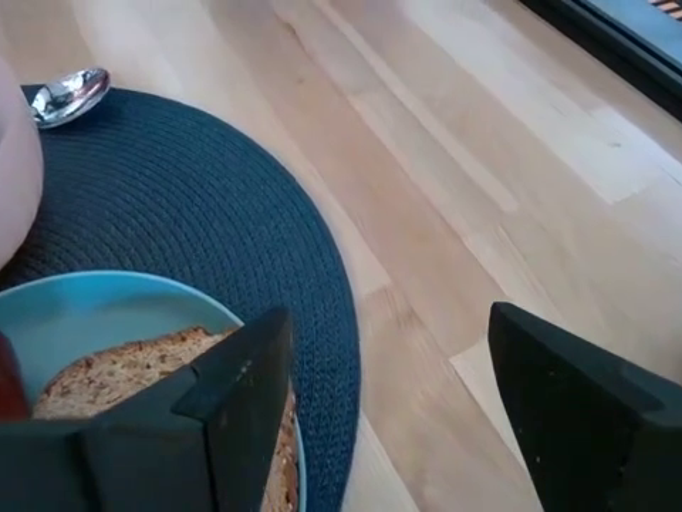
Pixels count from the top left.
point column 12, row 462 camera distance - 1.3 inches.
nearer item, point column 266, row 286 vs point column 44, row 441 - Point column 44, row 441.
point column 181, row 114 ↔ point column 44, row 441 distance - 11.6 inches.
